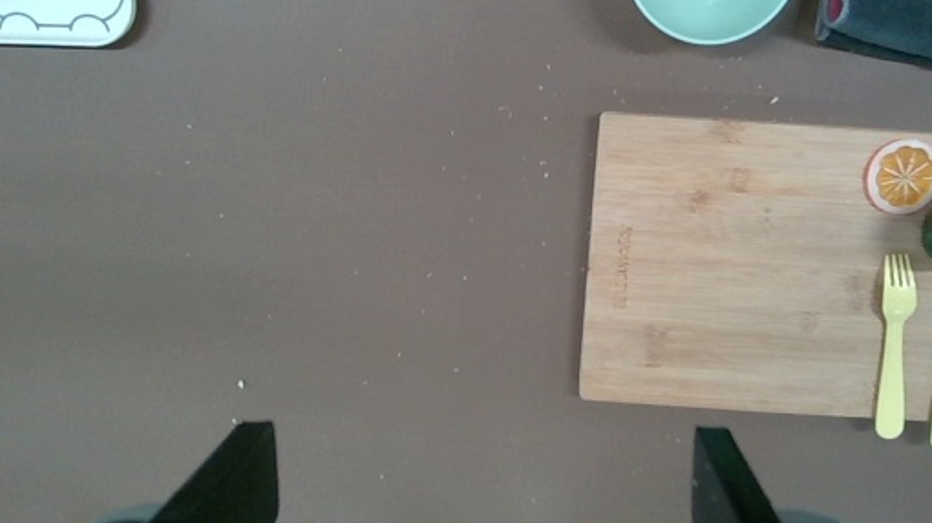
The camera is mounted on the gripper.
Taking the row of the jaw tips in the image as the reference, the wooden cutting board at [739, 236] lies above it.
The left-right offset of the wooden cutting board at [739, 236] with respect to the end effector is 17.1 cm right.
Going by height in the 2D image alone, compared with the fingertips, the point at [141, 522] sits lower.
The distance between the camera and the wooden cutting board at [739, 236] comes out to 55.2 cm.
